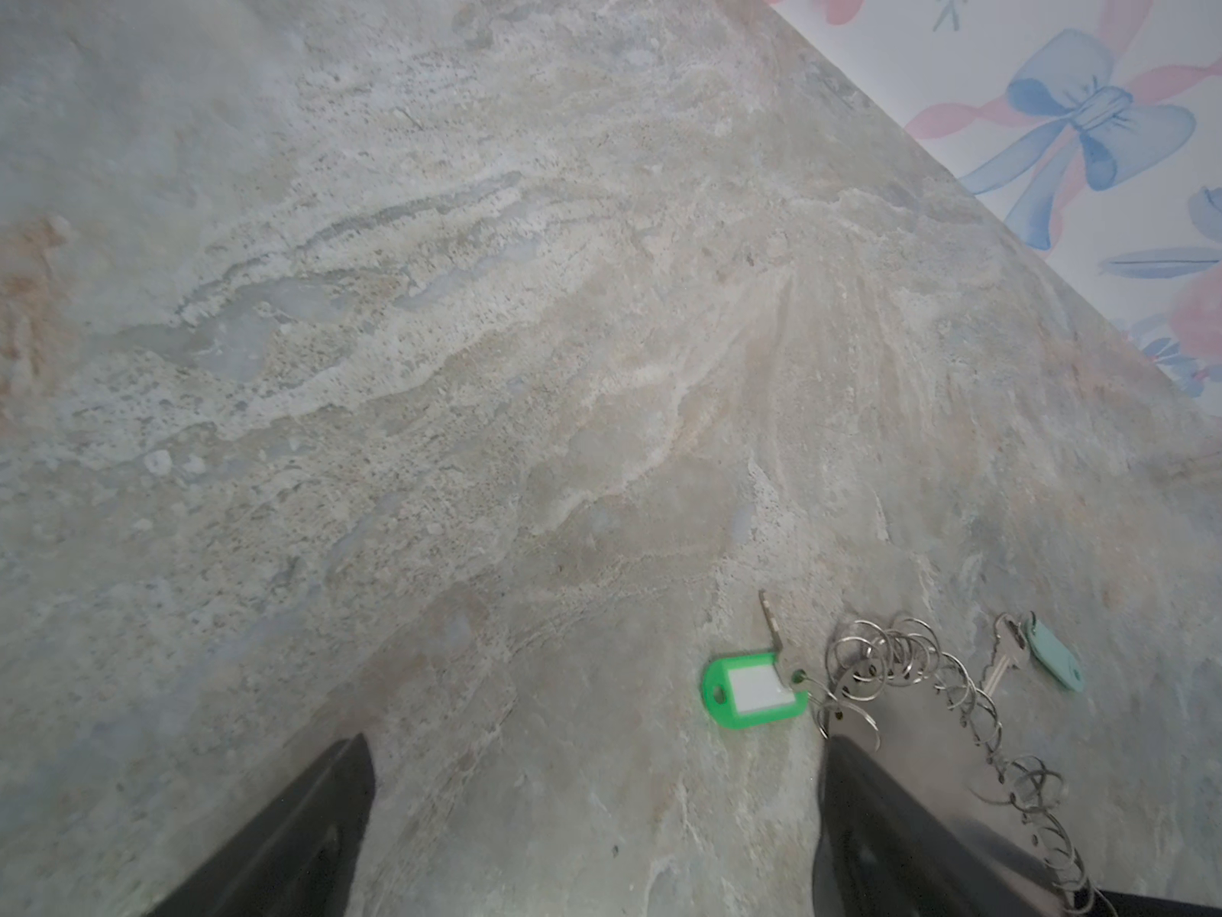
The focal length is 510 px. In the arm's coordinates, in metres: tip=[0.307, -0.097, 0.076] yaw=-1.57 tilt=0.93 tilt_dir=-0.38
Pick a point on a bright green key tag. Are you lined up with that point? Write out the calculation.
Bright green key tag: at (745, 695)
Where the gripper would land if lowered straight down: (498, 731)
Error right in the image ≈ 0.089 m
Error up in the image ≈ 0.007 m
Image right, in the arm's axes = (cos(yaw), sin(yaw)) = (cos(-1.57), sin(-1.57)) = (0.001, -1.000)
Image up, in the arm's axes = (-sin(yaw), cos(yaw)) = (1.000, 0.001)
Move = error right × image right + error up × image up = 0.089 × (0.001, -1.000) + 0.007 × (1.000, 0.001) = (0.007, -0.089) m
Goal = tip + move = (0.307, -0.097) + (0.007, -0.089) = (0.314, -0.186) m
Distance to move = √(0.007² + (-0.089)²) = 0.089 m
Lined up (within 0.02 m)? 0.089 ≥ 0.02, so no
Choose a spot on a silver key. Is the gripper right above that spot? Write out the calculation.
Silver key: at (790, 663)
Where the gripper would land if lowered straight down: (498, 731)
Error right in the image ≈ 0.112 m
Error up in the image ≈ 0.017 m
Image right, in the arm's axes = (cos(yaw), sin(yaw)) = (cos(-1.57), sin(-1.57)) = (0.001, -1.000)
Image up, in the arm's axes = (-sin(yaw), cos(yaw)) = (1.000, 0.001)
Move = error right × image right + error up × image up = 0.112 × (0.001, -1.000) + 0.017 × (1.000, 0.001) = (0.017, -0.112) m
Goal = tip + move = (0.307, -0.097) + (0.017, -0.112) = (0.324, -0.209) m
Distance to move = √(0.017² + (-0.112)²) = 0.113 m
Lined up (within 0.02 m)? 0.113 ≥ 0.02, so no
